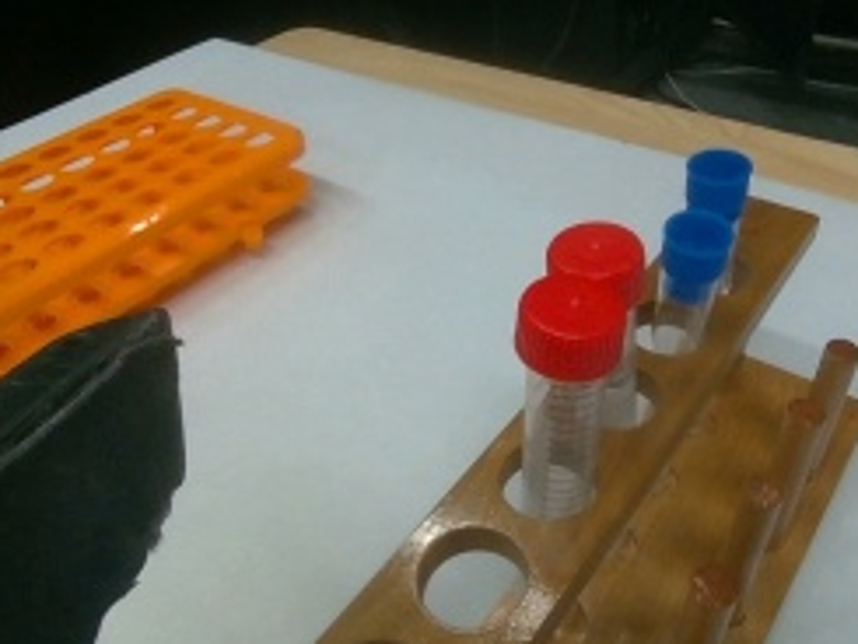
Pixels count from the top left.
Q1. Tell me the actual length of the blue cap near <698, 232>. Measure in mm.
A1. 21 millimetres.

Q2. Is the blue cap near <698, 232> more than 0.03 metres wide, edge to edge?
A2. No.

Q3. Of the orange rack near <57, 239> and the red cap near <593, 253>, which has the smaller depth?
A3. The red cap.

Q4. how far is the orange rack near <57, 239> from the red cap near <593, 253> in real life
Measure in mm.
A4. 276 millimetres.

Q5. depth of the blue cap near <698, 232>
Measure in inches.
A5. 7.1 inches.

